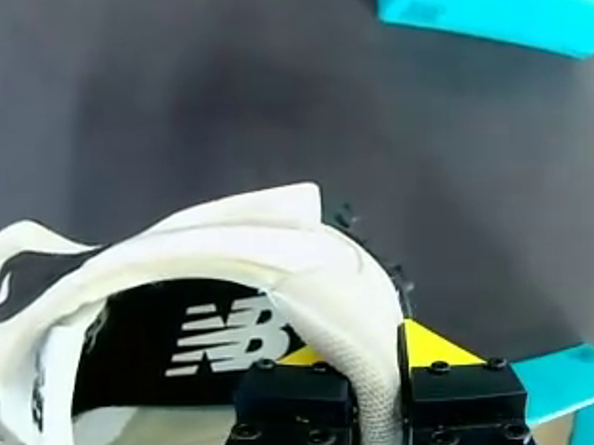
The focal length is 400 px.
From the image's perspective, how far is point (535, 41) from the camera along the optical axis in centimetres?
39.1

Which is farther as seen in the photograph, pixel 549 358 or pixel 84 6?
pixel 549 358

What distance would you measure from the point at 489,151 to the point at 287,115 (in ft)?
0.760

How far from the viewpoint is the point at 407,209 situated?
0.411m

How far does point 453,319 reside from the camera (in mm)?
420

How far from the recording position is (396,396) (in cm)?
8.7

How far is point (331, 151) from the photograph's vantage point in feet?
1.323

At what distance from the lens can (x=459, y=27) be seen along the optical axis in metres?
0.391

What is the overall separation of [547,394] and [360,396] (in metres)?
0.364

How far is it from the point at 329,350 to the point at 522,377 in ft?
1.335

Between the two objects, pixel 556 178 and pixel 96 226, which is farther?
pixel 556 178

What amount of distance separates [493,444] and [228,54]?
409 millimetres

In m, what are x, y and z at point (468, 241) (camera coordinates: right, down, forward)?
(0.188, 0.024, 0.417)

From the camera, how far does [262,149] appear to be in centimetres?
39.9

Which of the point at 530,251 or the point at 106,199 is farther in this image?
the point at 530,251

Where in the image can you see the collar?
(318, 230)

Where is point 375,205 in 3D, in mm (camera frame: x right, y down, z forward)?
(80, -17, 408)

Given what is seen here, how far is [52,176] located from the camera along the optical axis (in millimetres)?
385
